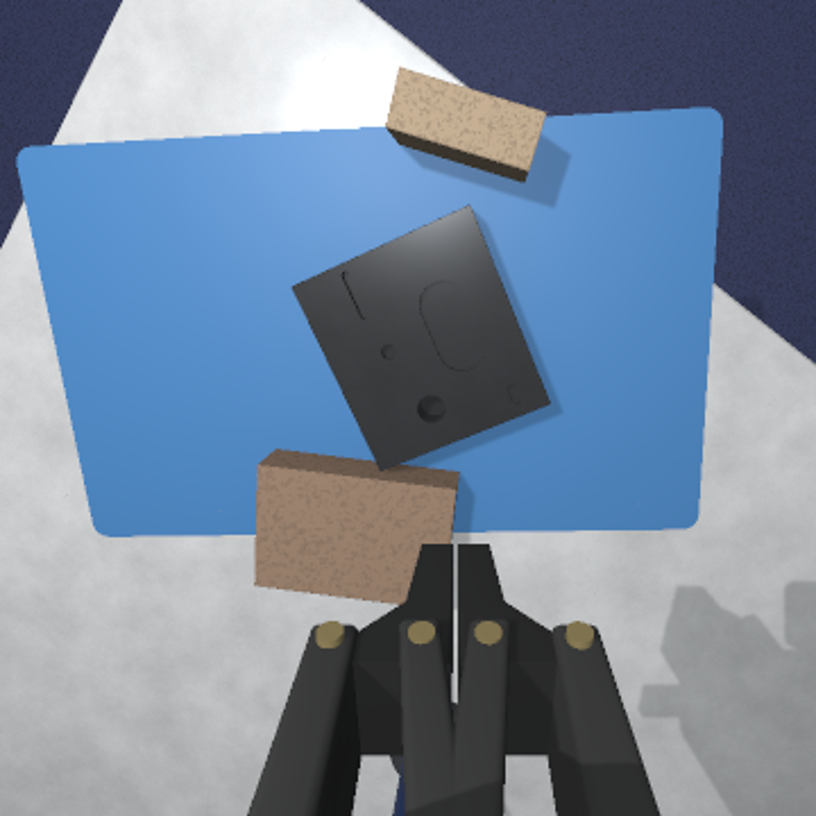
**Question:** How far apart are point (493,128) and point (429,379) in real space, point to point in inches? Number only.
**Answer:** 6.9

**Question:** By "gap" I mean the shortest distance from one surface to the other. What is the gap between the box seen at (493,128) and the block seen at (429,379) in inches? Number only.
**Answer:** 1.1

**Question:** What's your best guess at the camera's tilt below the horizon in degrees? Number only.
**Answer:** 74

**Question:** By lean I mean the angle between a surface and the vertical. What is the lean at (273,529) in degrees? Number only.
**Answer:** 90

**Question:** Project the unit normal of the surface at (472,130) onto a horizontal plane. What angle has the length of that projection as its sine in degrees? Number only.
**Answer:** 0

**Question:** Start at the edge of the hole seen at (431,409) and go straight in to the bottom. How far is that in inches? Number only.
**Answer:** 0.9

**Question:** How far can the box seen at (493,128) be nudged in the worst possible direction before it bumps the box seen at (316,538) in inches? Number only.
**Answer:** 9.2

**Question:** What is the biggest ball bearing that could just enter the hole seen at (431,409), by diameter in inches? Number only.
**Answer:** 0.9

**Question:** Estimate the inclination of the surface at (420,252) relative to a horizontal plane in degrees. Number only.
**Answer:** 0

